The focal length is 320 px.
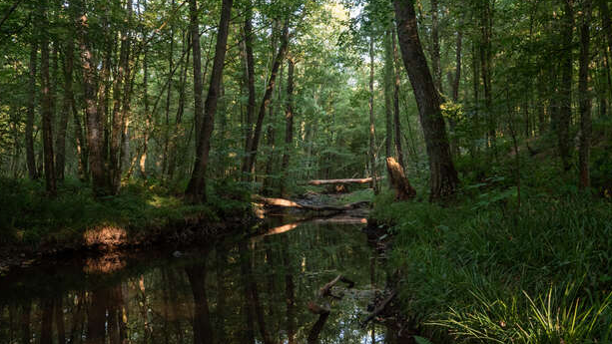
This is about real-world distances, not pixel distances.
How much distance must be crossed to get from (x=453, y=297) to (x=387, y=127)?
1347cm

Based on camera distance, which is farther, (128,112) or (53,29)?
(128,112)

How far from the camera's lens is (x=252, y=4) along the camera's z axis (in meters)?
13.0

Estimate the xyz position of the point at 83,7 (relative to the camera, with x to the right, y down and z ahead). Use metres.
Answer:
(-5.36, -3.96, 7.69)

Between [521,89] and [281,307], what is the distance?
14.5 feet

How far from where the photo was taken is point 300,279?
580 centimetres

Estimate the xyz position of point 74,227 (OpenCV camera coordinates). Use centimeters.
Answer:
(-546, 132, 749)

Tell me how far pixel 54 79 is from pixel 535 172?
12911 mm

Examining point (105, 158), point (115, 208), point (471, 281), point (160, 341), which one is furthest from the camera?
point (105, 158)

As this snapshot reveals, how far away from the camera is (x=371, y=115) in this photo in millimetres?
18357

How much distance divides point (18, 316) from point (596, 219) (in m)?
7.03

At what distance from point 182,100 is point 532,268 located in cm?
1339

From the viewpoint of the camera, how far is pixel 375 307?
166 inches

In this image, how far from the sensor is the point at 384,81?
1704cm

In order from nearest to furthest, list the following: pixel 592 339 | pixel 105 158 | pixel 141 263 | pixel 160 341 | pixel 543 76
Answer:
1. pixel 592 339
2. pixel 160 341
3. pixel 543 76
4. pixel 141 263
5. pixel 105 158

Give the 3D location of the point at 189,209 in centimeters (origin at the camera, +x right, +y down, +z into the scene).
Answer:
(-370, 120, 1008)

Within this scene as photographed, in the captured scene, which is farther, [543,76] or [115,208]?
[115,208]

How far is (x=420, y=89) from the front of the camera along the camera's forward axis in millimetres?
7258

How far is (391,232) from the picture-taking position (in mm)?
8100

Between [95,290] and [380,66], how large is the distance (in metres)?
21.4

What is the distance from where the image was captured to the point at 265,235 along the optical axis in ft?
35.6

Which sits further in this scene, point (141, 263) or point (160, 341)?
point (141, 263)

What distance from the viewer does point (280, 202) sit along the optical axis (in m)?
17.0
